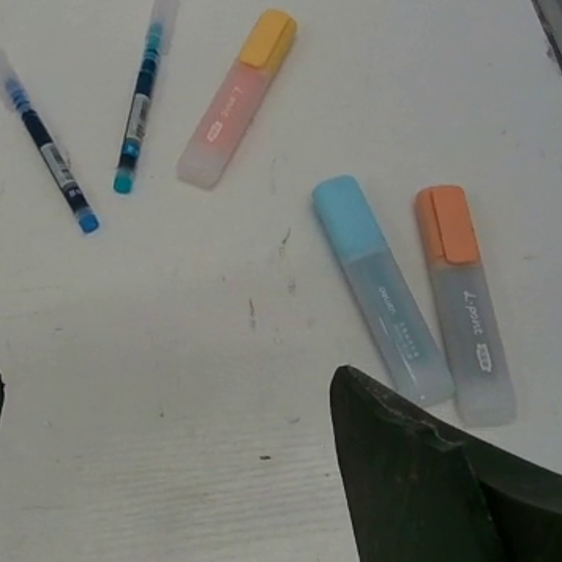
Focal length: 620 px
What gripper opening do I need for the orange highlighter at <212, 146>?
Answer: Looks like 2 cm.
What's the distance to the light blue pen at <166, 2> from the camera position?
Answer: Roughly 38 cm from the viewpoint.
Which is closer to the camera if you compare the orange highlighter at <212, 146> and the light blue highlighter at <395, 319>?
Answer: the light blue highlighter
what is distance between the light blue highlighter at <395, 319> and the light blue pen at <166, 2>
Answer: About 25 cm apart.
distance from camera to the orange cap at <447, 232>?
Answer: Roughly 29 cm.
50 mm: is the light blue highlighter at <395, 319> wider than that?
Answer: no
